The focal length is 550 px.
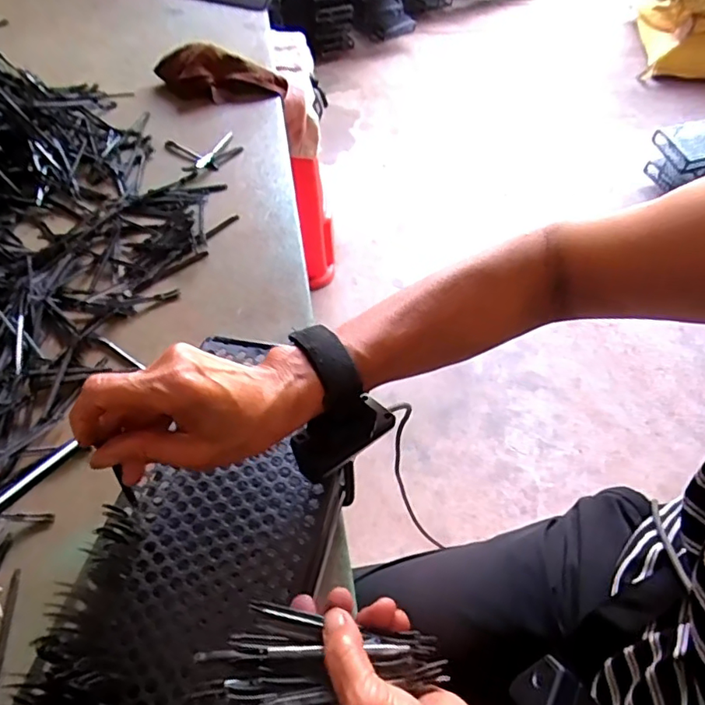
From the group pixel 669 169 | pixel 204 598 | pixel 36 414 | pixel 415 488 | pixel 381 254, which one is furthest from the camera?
pixel 669 169

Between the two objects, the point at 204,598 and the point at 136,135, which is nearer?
the point at 204,598

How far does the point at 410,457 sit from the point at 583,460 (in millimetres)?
346

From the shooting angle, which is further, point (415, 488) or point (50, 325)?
point (415, 488)

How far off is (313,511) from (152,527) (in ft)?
0.357

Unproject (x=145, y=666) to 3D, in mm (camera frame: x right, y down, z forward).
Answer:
(-122, 186, 323)

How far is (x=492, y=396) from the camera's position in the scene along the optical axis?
3.851 ft

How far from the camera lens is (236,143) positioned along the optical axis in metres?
0.733

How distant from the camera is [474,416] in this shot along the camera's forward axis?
1154 millimetres

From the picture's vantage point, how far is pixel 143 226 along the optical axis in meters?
0.640

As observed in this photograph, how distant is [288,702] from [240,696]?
0.96 inches

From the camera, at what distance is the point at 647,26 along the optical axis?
1788mm

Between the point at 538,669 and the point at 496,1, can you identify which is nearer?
the point at 538,669

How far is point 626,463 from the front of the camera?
3.588ft

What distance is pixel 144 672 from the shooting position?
1.057ft

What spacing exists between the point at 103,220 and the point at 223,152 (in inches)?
7.16

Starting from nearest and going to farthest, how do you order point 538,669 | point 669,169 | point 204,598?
1. point 538,669
2. point 204,598
3. point 669,169

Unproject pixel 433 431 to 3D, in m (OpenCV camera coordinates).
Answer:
(0.168, 0.163, 1.126)

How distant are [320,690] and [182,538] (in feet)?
0.446

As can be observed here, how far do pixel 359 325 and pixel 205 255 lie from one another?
1.066 ft

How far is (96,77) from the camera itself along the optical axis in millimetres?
849

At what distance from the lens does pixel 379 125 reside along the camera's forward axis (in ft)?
5.352

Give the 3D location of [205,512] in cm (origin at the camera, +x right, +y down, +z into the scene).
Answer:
(-10.0, 10.9, 37.3)
